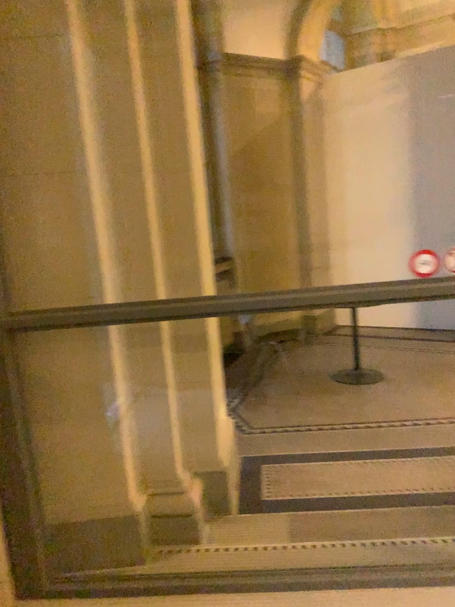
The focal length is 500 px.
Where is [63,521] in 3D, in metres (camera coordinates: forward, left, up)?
(2.19, 0.71, -0.98)

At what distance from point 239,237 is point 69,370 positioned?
3.05ft

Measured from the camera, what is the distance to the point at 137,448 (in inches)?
91.6

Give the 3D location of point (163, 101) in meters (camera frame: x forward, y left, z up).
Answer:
(2.32, 0.29, 0.90)

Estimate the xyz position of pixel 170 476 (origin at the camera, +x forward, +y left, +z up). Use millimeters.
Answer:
(2453, 272, -876)

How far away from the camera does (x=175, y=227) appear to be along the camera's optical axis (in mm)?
2389

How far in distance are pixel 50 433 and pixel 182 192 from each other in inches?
48.1

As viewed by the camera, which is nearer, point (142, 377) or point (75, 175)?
point (75, 175)

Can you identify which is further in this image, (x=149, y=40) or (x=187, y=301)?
(x=149, y=40)

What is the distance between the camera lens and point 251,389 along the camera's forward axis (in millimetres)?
4191

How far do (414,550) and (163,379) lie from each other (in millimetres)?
1303

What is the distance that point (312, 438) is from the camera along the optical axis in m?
3.22

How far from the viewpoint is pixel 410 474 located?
106 inches

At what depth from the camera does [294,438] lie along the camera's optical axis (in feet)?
10.7

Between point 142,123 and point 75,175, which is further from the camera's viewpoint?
point 142,123

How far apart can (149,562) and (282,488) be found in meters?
0.85

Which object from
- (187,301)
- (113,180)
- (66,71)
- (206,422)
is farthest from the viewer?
(206,422)

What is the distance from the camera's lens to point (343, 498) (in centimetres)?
255

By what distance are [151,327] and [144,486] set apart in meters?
0.75

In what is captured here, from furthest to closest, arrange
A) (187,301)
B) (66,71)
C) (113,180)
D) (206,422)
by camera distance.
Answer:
(206,422) → (113,180) → (66,71) → (187,301)

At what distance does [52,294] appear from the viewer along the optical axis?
2057 mm

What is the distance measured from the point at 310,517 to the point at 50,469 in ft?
4.04

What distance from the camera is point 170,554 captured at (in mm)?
2188
